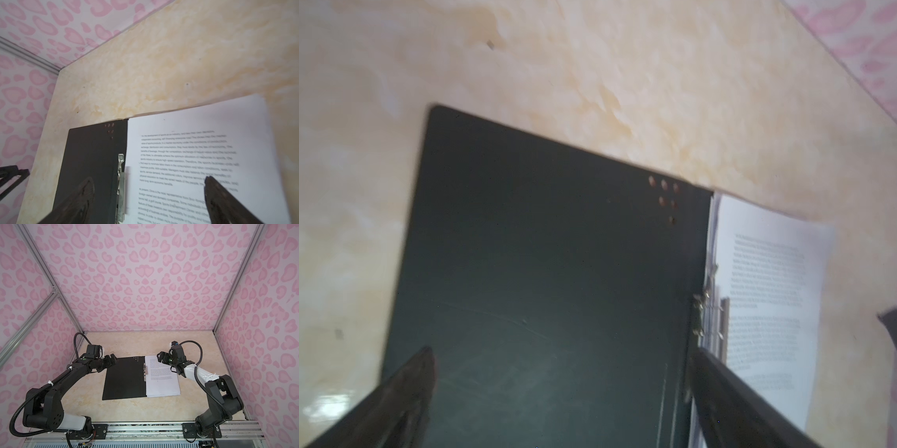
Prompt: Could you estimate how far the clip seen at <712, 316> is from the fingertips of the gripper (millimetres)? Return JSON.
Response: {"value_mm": 251}

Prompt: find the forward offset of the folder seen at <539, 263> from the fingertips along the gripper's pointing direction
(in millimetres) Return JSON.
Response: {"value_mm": 102}

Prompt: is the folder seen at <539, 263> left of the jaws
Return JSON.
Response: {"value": true}

